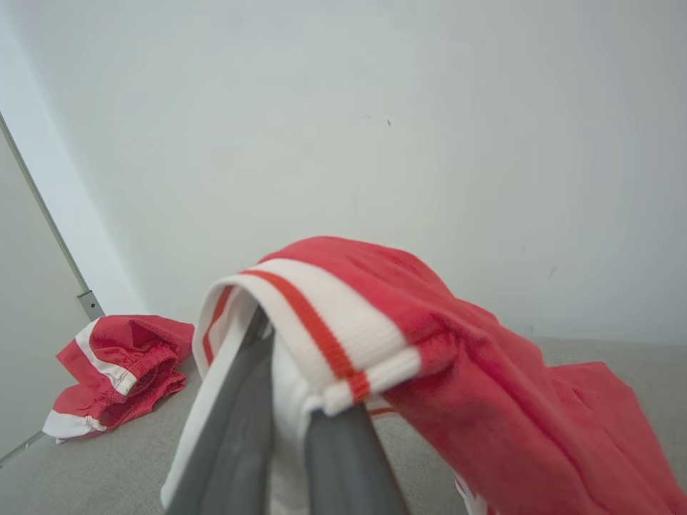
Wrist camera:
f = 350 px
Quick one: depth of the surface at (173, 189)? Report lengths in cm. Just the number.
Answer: 80.7
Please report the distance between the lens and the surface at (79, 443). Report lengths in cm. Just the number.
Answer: 36.3
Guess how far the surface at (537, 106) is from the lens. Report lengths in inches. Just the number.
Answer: 17.7
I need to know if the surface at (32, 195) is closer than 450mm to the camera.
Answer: nope
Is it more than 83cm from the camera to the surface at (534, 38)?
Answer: nope
